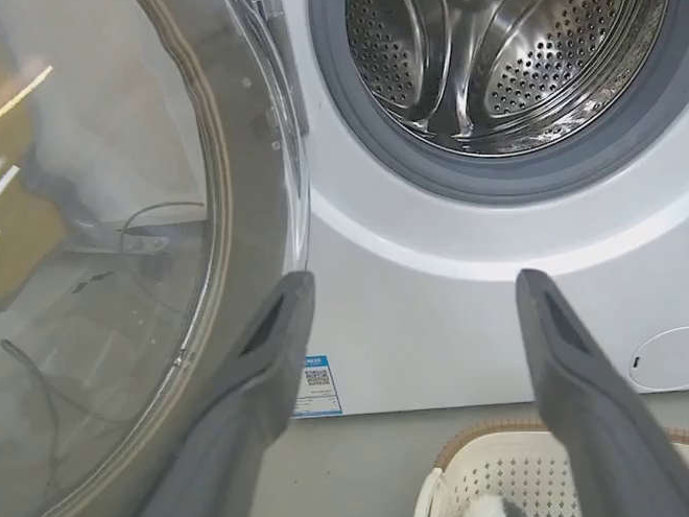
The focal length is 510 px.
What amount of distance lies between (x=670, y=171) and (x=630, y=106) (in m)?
0.08

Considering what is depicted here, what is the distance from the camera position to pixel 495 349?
1.881 ft

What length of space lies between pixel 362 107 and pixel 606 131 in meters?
0.23

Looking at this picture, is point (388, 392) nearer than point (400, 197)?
No

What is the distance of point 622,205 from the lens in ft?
1.53

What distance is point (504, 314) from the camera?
54.2 cm

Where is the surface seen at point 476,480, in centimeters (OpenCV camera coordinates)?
(12.6, 21.6, 47.7)

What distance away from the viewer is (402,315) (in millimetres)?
559

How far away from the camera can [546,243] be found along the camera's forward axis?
0.50 meters

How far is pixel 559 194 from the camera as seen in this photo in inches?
18.63

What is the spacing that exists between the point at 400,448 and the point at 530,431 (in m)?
0.22

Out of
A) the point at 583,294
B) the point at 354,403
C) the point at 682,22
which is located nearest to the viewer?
the point at 682,22

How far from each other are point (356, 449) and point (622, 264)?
1.313 ft

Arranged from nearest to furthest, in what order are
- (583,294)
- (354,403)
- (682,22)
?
(682,22) → (583,294) → (354,403)

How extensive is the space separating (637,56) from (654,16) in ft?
0.12

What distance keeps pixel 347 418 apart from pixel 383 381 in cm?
11.3

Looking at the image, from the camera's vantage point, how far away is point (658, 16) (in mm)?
402

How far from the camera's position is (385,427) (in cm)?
67.3

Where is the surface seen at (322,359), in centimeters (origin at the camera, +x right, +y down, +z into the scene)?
(-2.6, 12.0, 61.1)

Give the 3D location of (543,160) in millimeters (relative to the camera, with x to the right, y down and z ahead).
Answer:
(191, -95, 471)

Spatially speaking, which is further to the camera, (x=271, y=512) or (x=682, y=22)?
(x=271, y=512)

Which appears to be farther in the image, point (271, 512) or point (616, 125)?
point (271, 512)

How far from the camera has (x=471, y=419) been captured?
643 millimetres
